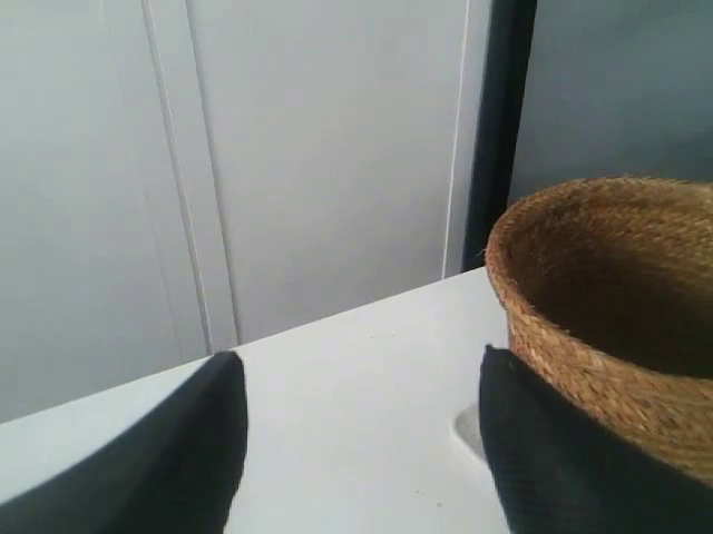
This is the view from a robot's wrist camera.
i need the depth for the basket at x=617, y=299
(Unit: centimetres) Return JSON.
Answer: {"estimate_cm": 52.7}
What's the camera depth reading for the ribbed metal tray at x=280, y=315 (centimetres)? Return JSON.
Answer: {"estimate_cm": null}
